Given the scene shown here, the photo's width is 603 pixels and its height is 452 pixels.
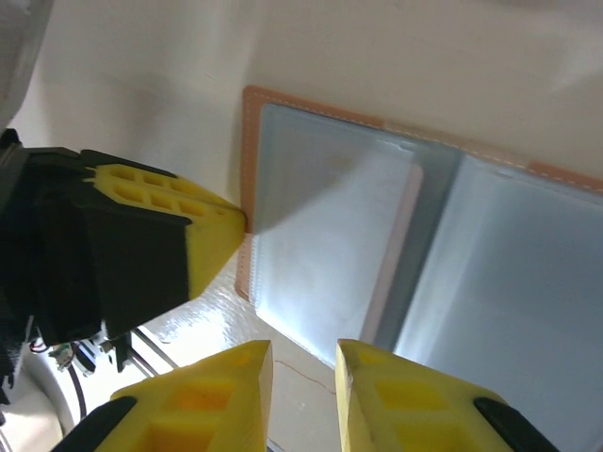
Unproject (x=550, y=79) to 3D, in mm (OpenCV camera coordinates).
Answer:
(62, -36, 91)

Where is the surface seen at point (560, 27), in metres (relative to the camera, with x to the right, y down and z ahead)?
(0.062, -0.047, 0.087)

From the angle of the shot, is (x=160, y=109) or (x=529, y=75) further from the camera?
(x=160, y=109)

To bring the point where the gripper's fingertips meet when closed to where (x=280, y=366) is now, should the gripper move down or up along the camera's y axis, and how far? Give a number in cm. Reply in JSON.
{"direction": "down", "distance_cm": 4.0}

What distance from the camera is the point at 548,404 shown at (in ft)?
0.35

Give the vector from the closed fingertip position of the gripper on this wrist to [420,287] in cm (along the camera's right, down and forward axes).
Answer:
(3.8, -1.4, 2.6)

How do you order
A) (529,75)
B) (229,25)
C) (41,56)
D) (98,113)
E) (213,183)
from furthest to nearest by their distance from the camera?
(41,56) → (98,113) → (213,183) → (229,25) → (529,75)

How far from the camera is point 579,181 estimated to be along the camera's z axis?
0.307 ft

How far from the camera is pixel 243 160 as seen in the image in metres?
0.16

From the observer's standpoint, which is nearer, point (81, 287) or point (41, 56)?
point (81, 287)

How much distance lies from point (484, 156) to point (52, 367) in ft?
1.89

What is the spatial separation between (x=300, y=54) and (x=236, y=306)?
0.428ft

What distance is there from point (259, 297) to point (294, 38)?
11.3 cm

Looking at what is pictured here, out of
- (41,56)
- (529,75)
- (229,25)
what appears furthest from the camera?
(41,56)

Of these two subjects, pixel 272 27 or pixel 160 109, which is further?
pixel 160 109

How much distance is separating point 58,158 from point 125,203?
3.7cm

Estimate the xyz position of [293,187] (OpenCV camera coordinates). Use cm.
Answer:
(-0.2, -1.5, 14.5)

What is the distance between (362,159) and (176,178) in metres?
0.09

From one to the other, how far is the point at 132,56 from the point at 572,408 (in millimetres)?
230

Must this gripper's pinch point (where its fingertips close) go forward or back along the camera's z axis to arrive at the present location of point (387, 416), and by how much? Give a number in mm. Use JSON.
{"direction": "back", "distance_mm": 35}

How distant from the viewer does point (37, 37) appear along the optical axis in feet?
0.38

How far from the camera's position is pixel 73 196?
0.12 meters

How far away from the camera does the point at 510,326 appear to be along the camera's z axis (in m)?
0.11

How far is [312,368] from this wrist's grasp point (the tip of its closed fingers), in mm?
91

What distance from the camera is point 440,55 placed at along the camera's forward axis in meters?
0.10

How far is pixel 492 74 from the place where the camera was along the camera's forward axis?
9.8cm

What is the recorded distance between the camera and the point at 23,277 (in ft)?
0.37
